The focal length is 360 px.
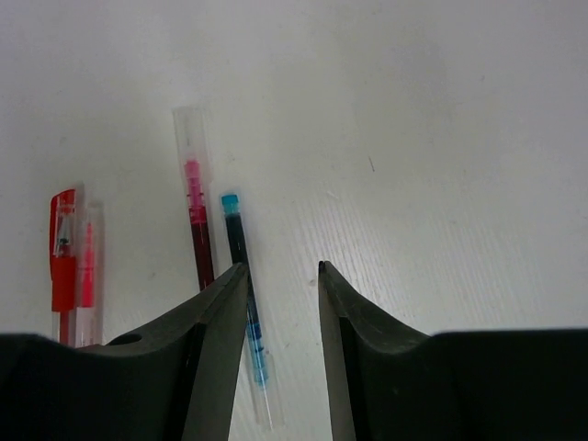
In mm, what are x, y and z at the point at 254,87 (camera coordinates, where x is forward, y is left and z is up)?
(215, 25, 80)

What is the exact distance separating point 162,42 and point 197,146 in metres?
0.063

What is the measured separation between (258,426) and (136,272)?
117 mm

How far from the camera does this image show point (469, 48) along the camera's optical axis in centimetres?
23.8

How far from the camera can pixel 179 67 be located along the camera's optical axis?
20.9 cm

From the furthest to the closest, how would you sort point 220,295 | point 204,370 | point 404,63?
1. point 404,63
2. point 220,295
3. point 204,370

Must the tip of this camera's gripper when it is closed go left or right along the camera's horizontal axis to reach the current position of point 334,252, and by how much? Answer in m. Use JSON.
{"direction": "right", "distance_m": 0.029}

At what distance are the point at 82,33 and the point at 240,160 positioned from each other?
0.111 meters

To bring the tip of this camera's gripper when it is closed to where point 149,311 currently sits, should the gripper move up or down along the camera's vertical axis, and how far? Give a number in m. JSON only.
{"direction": "down", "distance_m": 0.032}

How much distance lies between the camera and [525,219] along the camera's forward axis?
245 millimetres

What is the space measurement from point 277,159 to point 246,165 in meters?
0.019

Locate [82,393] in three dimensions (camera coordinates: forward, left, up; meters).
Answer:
(0.040, 0.024, -0.019)

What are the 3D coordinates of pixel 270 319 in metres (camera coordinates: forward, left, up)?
(0.218, 0.015, -0.058)

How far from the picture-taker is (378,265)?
0.749 feet

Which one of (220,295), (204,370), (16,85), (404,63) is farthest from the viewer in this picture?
(404,63)

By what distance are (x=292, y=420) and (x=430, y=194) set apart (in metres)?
0.166

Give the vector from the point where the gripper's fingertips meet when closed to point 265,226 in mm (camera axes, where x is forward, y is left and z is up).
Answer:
(68, 13, 17)

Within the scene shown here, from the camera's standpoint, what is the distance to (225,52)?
0.213m

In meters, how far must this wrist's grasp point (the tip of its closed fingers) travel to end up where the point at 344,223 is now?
0.086

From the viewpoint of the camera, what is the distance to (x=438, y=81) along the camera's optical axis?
234mm

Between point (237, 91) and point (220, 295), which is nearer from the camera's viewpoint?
point (220, 295)

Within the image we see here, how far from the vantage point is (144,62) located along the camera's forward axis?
0.206m

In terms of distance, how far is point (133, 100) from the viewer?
8.06 inches

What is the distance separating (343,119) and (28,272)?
200mm

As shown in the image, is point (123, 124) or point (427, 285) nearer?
point (123, 124)

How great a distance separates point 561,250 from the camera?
25.0 centimetres
